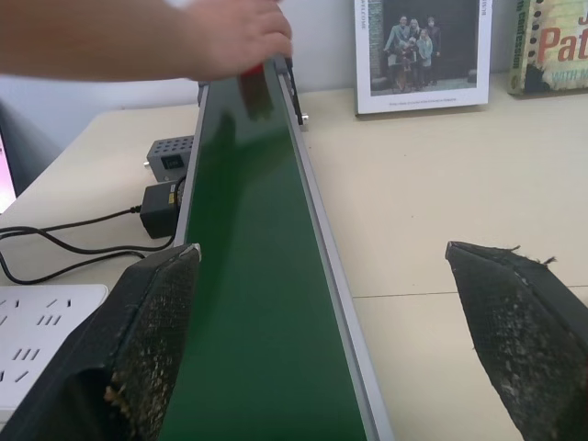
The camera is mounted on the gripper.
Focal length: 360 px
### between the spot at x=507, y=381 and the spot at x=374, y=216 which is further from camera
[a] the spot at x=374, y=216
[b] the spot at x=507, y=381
a

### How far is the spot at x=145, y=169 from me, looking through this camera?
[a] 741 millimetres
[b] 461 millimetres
b

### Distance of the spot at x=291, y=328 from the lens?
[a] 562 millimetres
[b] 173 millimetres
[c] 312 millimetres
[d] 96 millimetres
b

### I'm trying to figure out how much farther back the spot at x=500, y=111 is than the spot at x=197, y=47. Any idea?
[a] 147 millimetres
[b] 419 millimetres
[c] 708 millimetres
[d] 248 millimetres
a

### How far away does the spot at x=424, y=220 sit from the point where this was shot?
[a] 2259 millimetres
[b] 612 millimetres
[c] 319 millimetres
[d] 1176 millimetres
c

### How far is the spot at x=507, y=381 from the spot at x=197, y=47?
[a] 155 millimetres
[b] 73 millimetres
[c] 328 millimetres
c

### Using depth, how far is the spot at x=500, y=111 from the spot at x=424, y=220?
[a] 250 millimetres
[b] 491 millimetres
a

